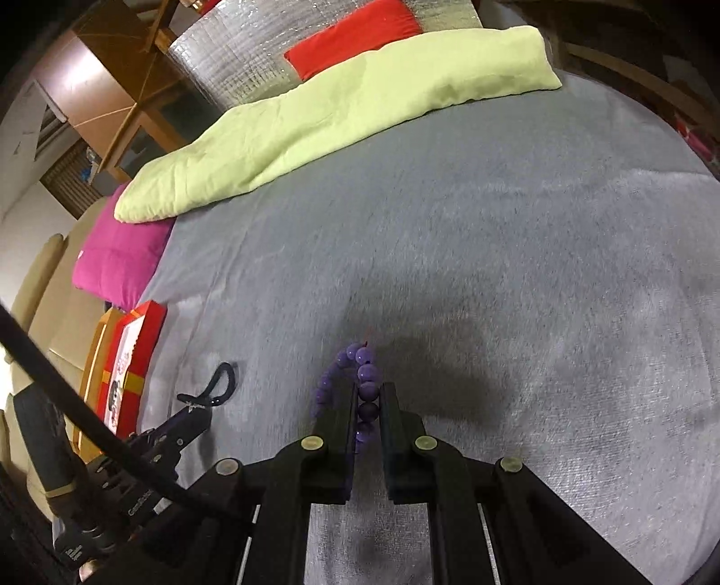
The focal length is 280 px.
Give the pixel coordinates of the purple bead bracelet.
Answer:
(367, 383)

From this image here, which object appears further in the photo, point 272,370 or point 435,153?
point 435,153

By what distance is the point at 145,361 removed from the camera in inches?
11.61

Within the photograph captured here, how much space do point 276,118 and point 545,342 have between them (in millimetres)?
444

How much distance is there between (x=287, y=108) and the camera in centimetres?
32.6

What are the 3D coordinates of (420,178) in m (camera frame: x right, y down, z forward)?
(0.050, -0.122, 0.219)

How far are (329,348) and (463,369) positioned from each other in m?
0.083

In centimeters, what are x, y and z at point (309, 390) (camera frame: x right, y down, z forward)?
(-3.3, 4.5, 16.4)

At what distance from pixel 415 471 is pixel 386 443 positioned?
0.013 meters

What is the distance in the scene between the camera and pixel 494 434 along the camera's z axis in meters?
0.107

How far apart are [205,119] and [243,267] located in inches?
38.02

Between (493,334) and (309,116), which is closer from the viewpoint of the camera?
(493,334)

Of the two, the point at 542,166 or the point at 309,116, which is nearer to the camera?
the point at 542,166

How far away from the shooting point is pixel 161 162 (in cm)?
42.9

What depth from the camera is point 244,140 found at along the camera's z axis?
345mm

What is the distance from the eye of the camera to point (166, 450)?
13.4cm

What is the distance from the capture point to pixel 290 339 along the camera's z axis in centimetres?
19.2

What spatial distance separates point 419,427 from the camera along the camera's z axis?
3.29 inches
